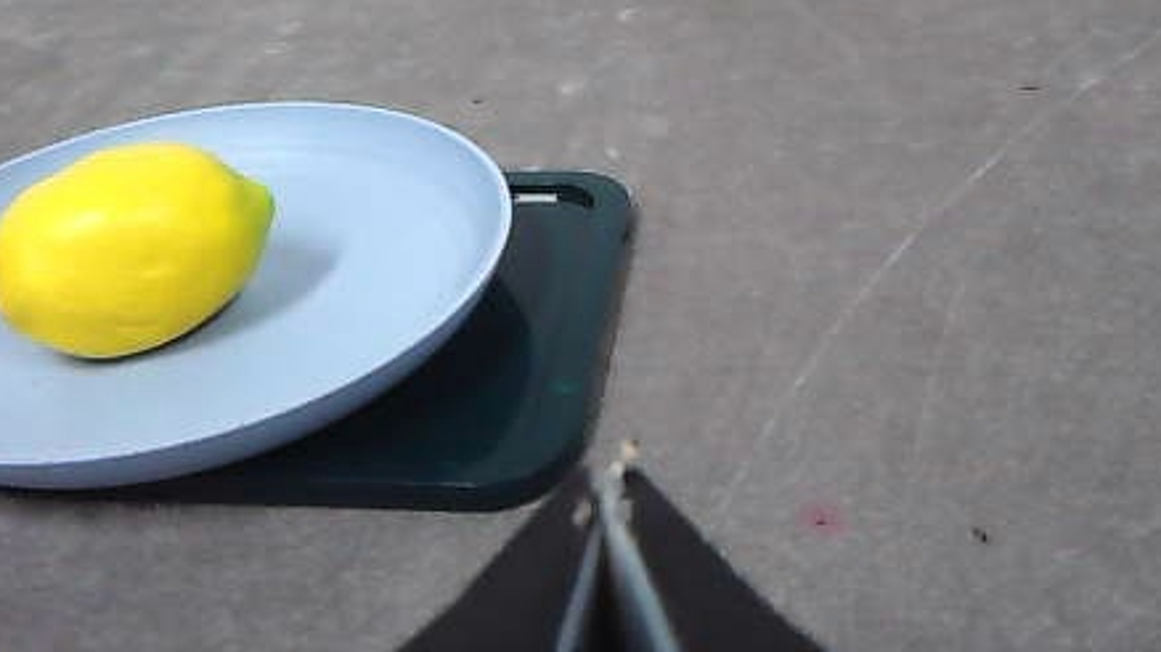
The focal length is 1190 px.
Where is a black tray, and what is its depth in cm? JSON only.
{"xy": [481, 430], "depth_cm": 31.8}
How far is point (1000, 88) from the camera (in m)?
0.479
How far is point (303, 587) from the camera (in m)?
0.285
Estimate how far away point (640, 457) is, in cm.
31.4
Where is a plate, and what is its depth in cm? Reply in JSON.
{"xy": [390, 223], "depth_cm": 39.8}
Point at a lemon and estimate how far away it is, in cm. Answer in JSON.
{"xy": [125, 245], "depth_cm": 32.5}
